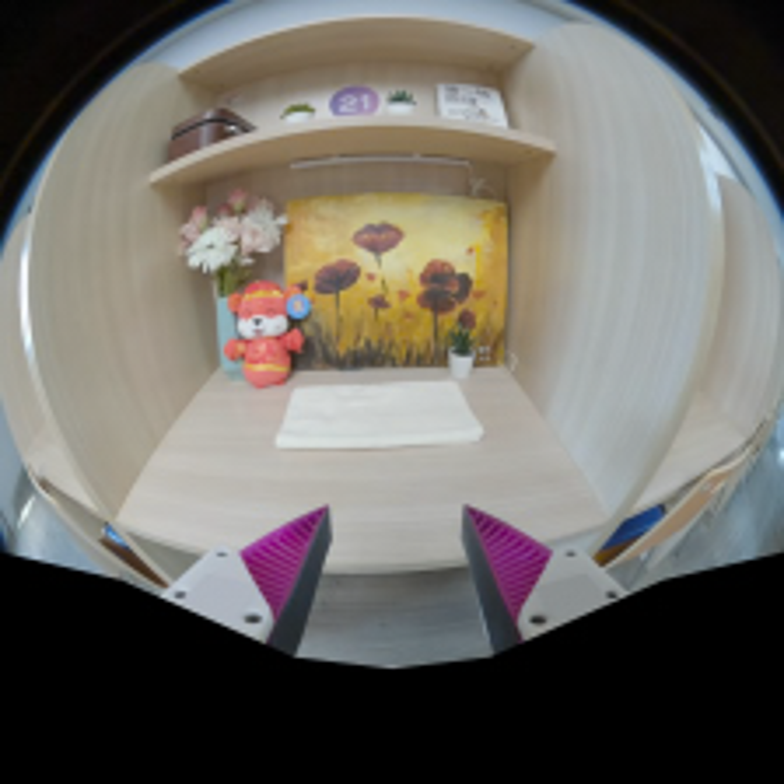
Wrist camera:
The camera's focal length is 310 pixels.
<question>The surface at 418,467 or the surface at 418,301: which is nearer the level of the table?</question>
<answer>the surface at 418,467</answer>
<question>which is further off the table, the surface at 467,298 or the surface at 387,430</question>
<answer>the surface at 467,298</answer>
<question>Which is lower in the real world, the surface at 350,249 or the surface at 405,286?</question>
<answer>the surface at 405,286</answer>
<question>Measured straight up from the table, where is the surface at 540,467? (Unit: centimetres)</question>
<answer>0.0 centimeters</answer>
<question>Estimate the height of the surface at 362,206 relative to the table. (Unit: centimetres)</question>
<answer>35.9 centimeters</answer>
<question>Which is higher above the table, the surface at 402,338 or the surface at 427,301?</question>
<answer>the surface at 427,301</answer>
